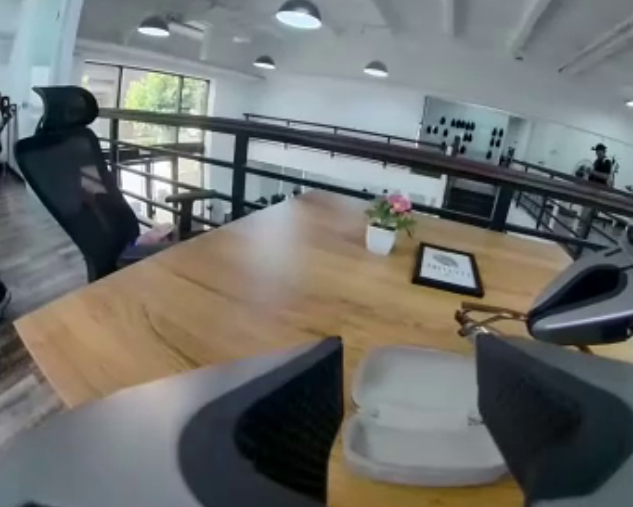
[request] If you measured from the camera, would point (479, 283) or point (364, 151) be closer?
[reply] Point (479, 283)
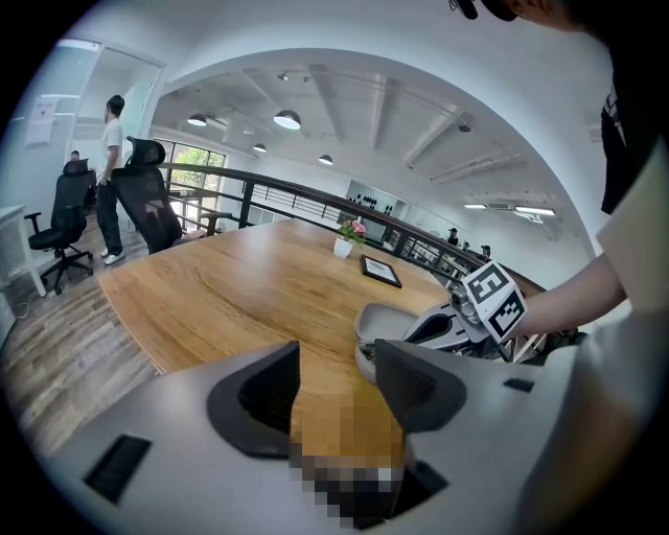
[request] If you measured from the camera, would point (317, 256) or point (229, 187) be closer?
[reply] Point (317, 256)
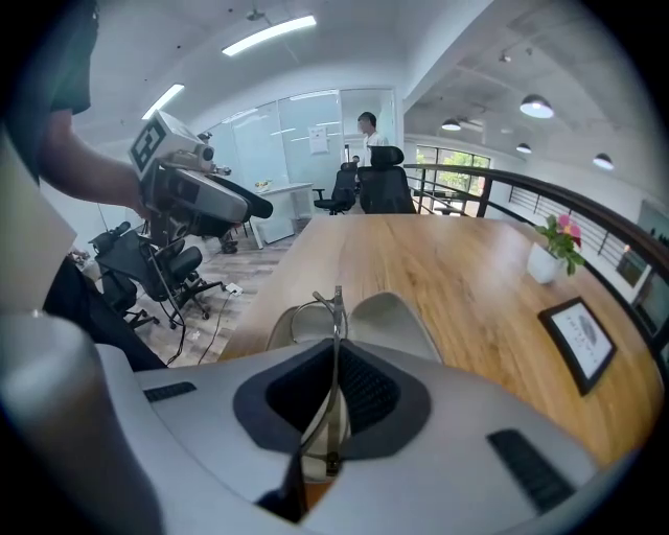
[request] If you measured from the camera, would point (262, 247) or point (261, 344) be closer?
[reply] Point (261, 344)
